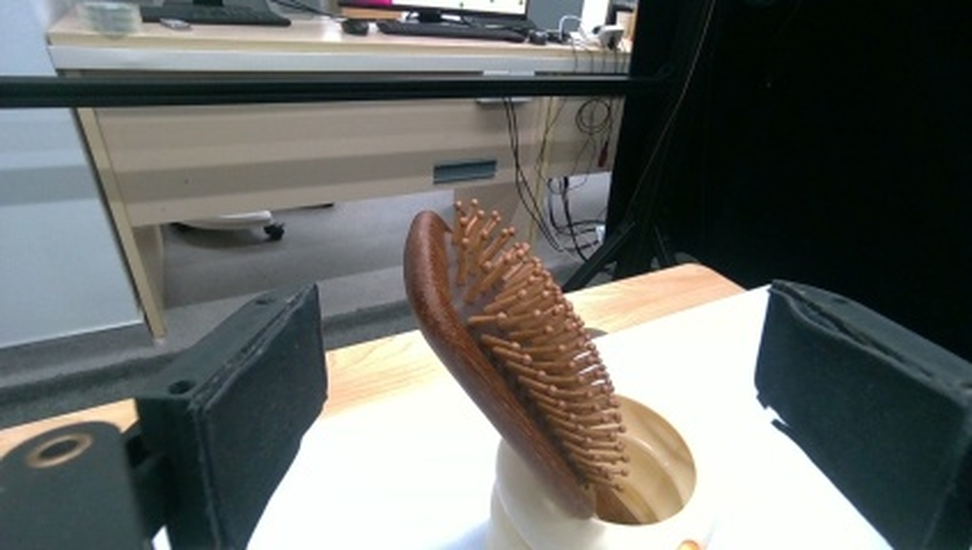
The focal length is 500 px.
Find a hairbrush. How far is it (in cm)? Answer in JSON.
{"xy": [500, 326], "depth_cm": 14.8}
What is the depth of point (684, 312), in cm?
51.3
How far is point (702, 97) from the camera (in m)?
1.306
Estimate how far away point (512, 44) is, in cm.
141.3
